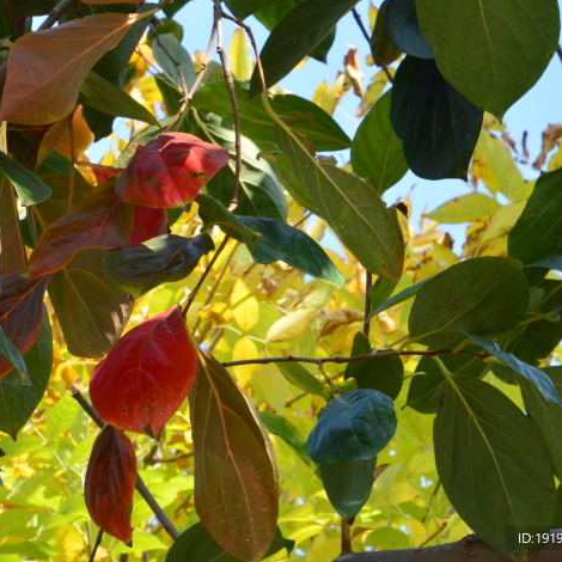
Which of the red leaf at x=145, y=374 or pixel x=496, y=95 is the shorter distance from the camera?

the red leaf at x=145, y=374

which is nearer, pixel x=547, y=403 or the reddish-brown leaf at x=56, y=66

the reddish-brown leaf at x=56, y=66

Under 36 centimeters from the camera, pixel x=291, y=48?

no

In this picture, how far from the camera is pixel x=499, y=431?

77.1 centimeters

